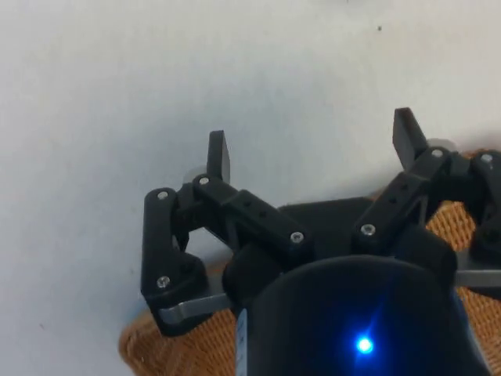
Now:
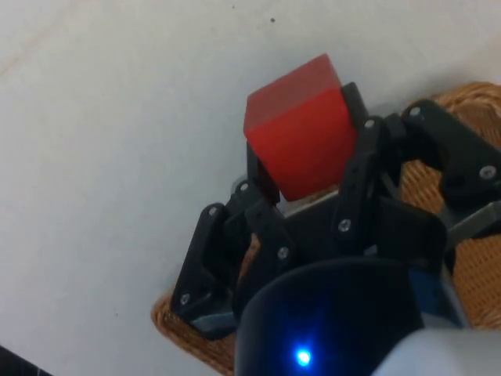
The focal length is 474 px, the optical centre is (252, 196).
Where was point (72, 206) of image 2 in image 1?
[43, 180]
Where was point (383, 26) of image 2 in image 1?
[474, 73]
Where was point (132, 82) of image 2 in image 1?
[196, 51]
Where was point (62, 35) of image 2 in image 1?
out of view
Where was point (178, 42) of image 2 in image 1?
[271, 22]
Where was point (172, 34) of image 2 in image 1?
[270, 11]
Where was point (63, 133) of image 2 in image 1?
[76, 87]
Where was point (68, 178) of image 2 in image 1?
[55, 144]
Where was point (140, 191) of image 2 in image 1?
[144, 180]
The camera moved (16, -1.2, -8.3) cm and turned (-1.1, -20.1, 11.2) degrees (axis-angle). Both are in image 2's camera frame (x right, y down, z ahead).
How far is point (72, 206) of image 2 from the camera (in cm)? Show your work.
In image 1: (43, 180)
Lens distortion: small
Corrected for the turn = (43, 180) rotated by (1.1, 20.1, -11.2) degrees = (220, 195)
Shift in x = 220 - 72 = 148 px
Pixels from centre = 220 - 252 = -32 px
Depth = (focal length * move right - pixels from centre * move ahead) / shift = (474 * 16 - (-32) * (-8.3)) / 148 = (7584 - 265.6) / 148 = 7318.4 / 148 = 49.4 cm
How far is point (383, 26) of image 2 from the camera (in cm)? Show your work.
In image 1: (474, 73)
Lens distortion: small
Corrected for the turn = (474, 73) rotated by (1.1, 20.1, -11.2) degrees = (689, -43)
Shift in x = 689 - 383 = 306 px
Pixels from centre = 689 - 252 = 437 px
Depth = (focal length * move right - pixels from centre * move ahead) / shift = (474 * 16 - 437 * (-8.3)) / 306 = (7584 - (-3627.1)) / 306 = 11211.1 / 306 = 36.6 cm
